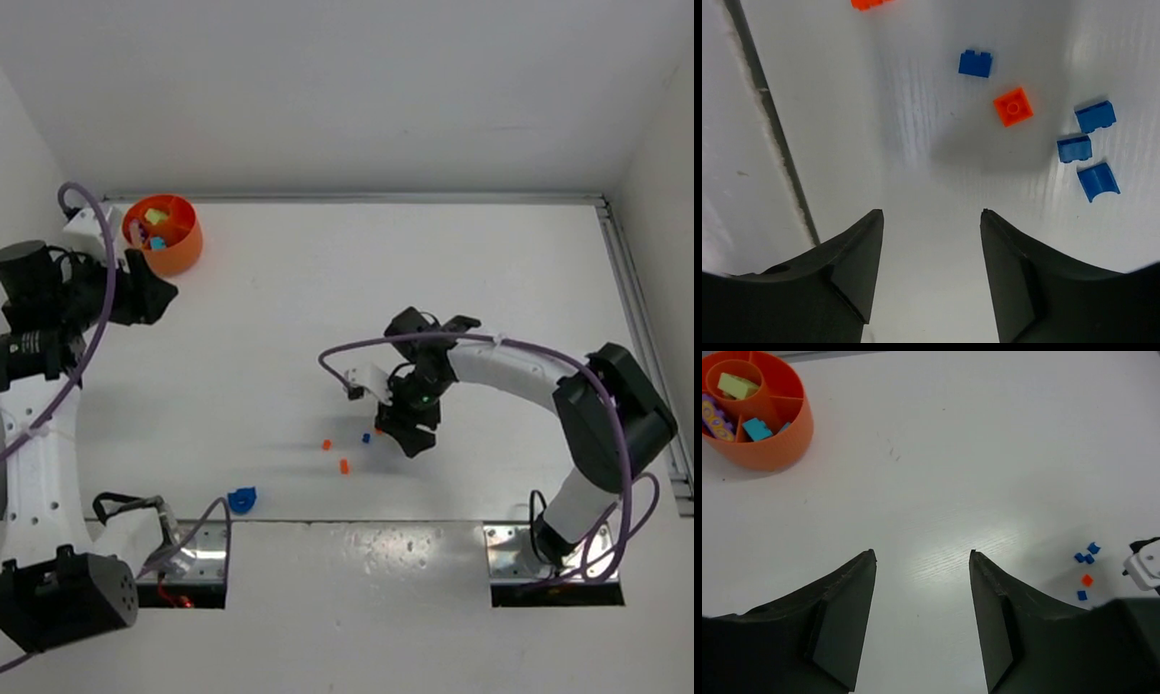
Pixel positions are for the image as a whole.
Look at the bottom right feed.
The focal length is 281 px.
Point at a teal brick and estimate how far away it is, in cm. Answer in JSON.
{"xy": [756, 428], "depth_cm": 35.5}
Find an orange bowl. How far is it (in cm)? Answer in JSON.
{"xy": [773, 451], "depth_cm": 37.8}
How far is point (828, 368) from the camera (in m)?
0.51
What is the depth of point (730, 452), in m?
0.36
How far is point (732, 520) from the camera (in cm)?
40.5
